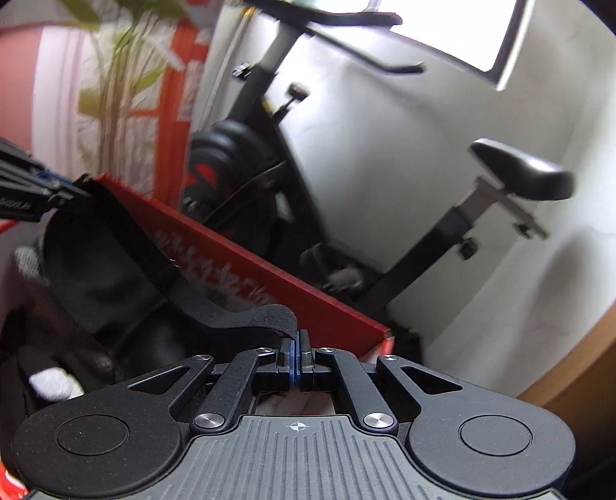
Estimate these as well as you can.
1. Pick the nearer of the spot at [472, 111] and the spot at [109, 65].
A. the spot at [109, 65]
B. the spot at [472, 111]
A.
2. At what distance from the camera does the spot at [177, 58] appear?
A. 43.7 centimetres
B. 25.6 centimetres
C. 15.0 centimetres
A.
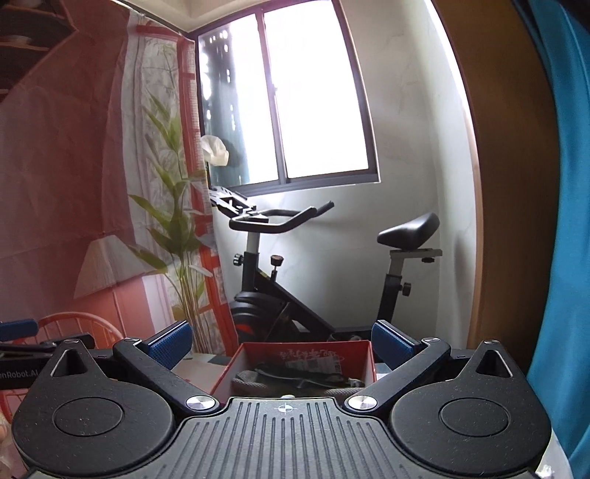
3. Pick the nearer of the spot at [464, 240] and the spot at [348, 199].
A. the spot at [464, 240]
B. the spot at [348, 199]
A.
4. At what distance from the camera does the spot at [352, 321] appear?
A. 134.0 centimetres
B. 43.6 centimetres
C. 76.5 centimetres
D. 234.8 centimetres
A.
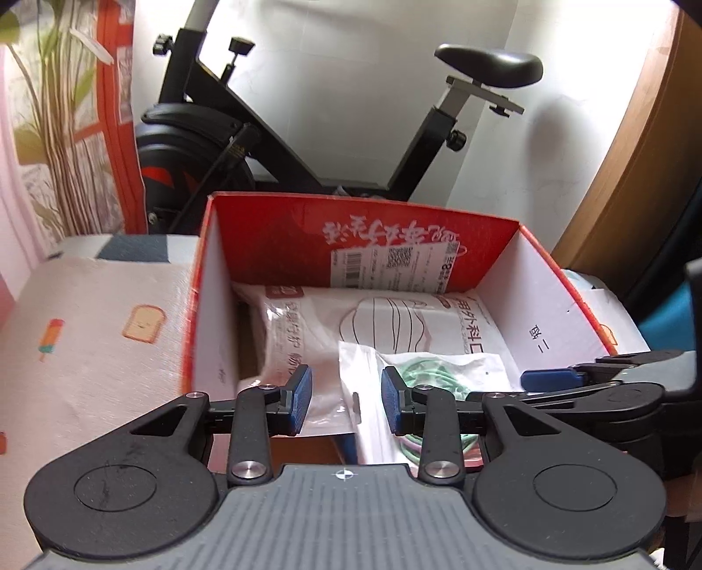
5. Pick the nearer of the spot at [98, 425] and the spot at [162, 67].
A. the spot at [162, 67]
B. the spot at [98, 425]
B.
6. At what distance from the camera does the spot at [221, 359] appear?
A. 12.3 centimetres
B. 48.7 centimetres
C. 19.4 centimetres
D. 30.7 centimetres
C.
